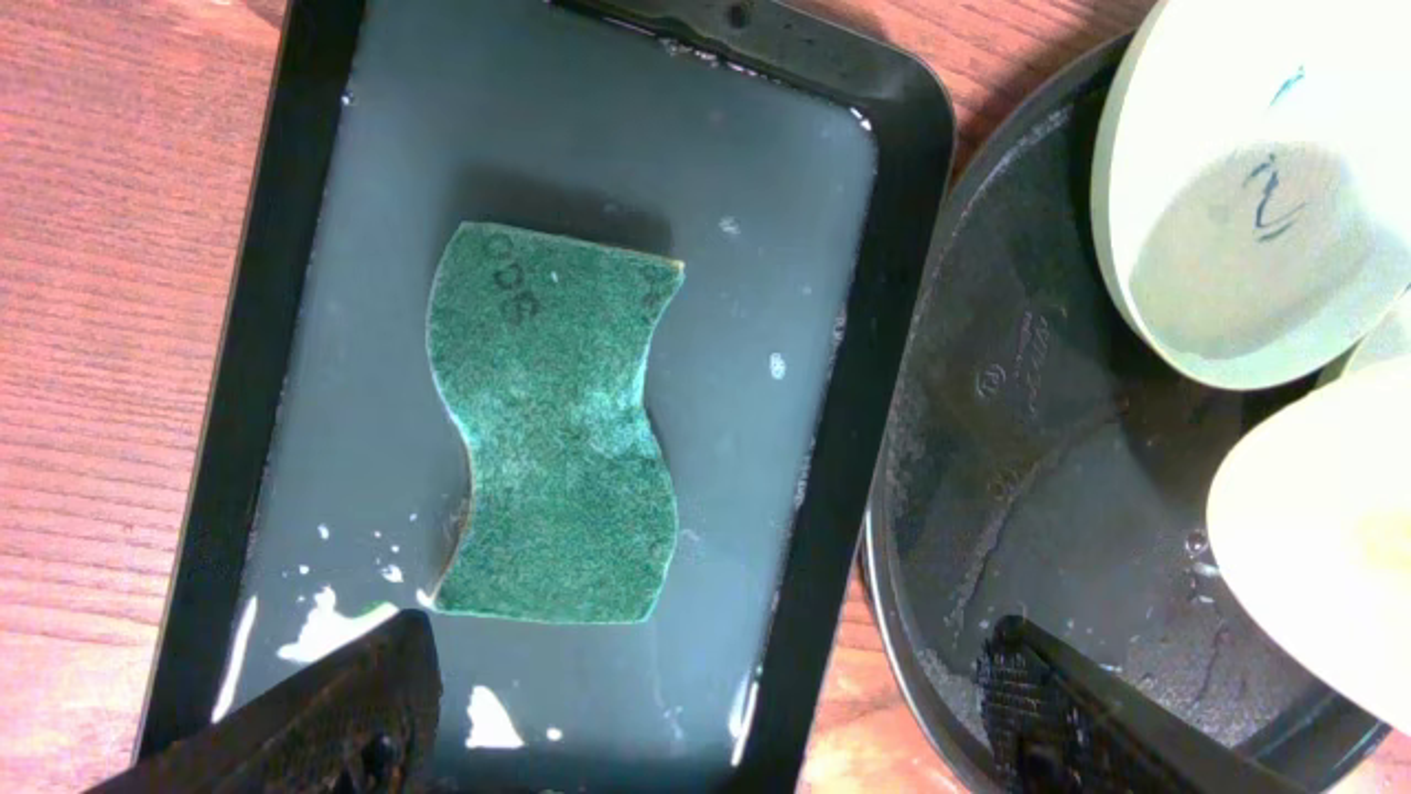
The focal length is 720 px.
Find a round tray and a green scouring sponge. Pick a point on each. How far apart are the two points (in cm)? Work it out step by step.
Round tray: at (1037, 444), depth ≈ 29.0 cm
Green scouring sponge: at (554, 420), depth ≈ 21.2 cm
Gap across the image ≈ 17.9 cm
Depth gap = 29.0 − 21.2 = 7.8 cm
Total distance = √(gap across the image² + depth gap²) = √(17.9² + 7.8²) = 19.5 cm
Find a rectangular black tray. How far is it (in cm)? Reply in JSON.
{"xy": [882, 290], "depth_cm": 24.7}
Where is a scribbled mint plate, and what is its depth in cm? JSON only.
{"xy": [1246, 186], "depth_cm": 29.2}
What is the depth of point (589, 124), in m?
0.230
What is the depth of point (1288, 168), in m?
0.294
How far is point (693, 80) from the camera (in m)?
0.238
